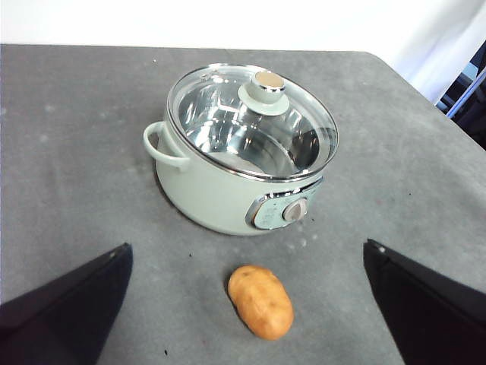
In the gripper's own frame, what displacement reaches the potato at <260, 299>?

Right by 1.4 cm; down by 19.1 cm; forward by 20.7 cm.

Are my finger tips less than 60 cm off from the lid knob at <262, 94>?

Yep.

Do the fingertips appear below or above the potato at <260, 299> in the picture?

Above.

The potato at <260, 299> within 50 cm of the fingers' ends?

Yep.

